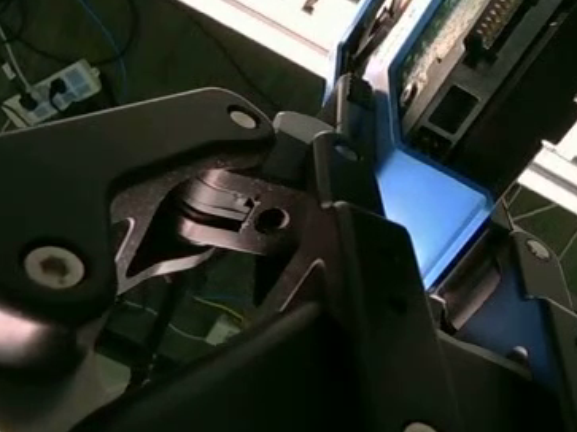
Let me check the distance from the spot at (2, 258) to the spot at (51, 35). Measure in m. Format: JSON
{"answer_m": 1.44}

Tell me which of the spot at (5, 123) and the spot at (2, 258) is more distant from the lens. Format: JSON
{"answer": "spot at (5, 123)"}

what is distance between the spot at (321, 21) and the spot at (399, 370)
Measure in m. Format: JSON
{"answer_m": 0.40}

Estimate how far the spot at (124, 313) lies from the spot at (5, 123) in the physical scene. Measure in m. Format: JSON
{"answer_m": 0.58}

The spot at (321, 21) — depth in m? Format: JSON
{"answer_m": 0.45}

